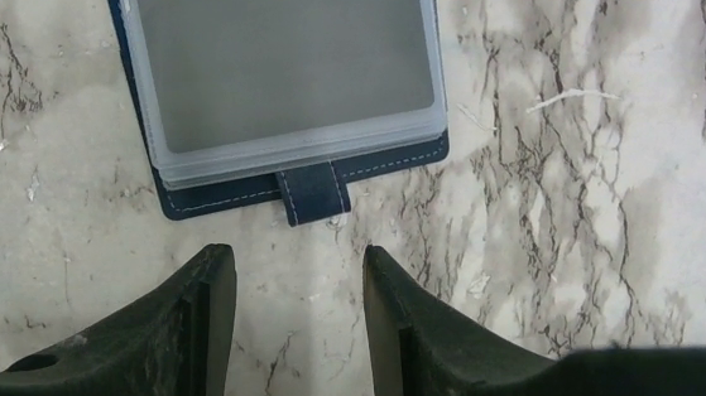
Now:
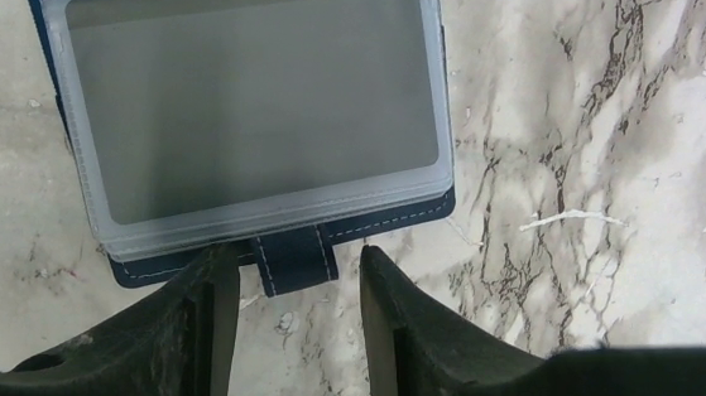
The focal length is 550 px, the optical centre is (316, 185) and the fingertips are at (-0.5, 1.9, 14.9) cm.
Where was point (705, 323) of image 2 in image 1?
out of view
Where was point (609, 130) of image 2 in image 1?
[591, 13]
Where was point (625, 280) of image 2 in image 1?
[630, 150]
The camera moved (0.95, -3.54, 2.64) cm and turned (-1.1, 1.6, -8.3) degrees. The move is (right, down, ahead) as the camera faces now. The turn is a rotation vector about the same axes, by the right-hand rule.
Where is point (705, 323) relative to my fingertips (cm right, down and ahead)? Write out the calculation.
Same point in image 1: out of view, so can't triangulate
Estimated depth ≈ 21.6 cm
Right of the camera ≈ 15.5 cm
Down from the camera ≈ 5.5 cm
Offset = (right, down, depth) - fingertips = (15.5, 5.5, 21.6) - (-0.5, 1.9, 14.9) = (16.0, 3.6, 6.7) cm
Would closing now pinch that exact spot? no
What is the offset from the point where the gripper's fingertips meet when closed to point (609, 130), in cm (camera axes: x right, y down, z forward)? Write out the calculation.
Same point in image 1: (591, 13)
Lens distortion: small
Corrected for the turn = (591, 13) rotated by (1.1, -1.6, 8.3) degrees = (596, 44)
Parallax in y = 44 - 130 = -86 px
Pixels from centre = 44 - 185 = -141 px
Depth = (focal length × move down - pixels from centre × move ahead) / parallax = (550 × (-3.54) - (-141) × 2.64) / (-86) = (-1947 - (-372.24)) / (-86) = -1574.76 / (-86) = 18.3 cm
Right of the camera = (x - centre x) × depth / focal length = (609 - 316) × 18.3 / 550 = 9.7 cm
Down from the camera = (y - centre y) × depth / focal length = (130 - 185) × 18.3 / 550 = -1.8 cm
Offset = (right, down, depth) - fingertips = (9.7, -1.8, 18.3) - (-0.5, 1.9, 14.9) = (10.2, -3.7, 3.4) cm
Would closing now pinch that exact spot? no
